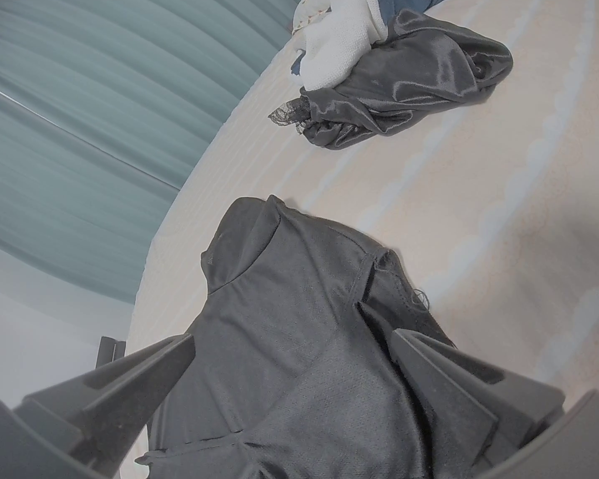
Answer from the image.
true distance the point at [101, 352] to the point at [462, 297]: 268.4 cm
the point at [101, 352] z distance from camera: 149.8 cm
the point at [246, 268] or the point at [460, 153] farther away: the point at [246, 268]
3D dist the point at [460, 153] to the point at [229, 59]: 141.6 cm
lens-to-point at [229, 59] distance: 99.8 cm
